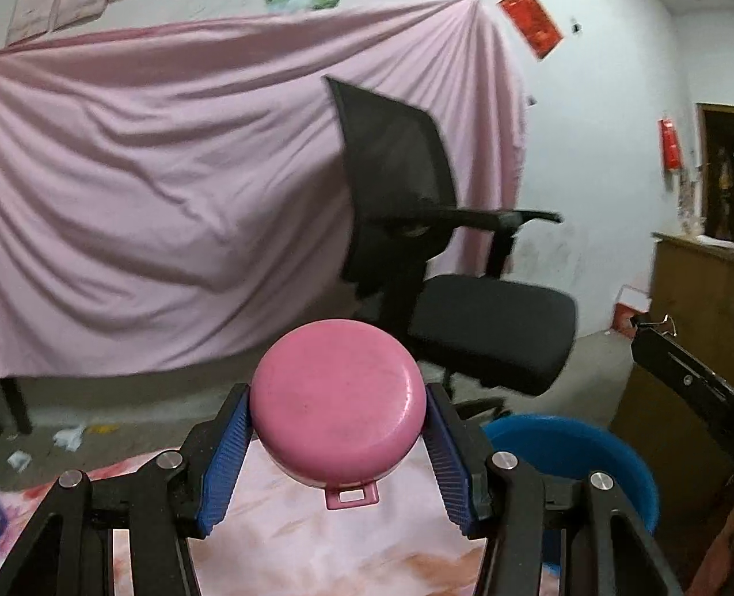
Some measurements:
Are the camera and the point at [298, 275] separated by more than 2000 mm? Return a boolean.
False
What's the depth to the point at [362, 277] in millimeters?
683 mm
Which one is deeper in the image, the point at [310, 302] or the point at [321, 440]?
The point at [310, 302]
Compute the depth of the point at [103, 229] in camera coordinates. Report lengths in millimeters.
727 mm
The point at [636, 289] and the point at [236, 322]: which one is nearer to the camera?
The point at [236, 322]
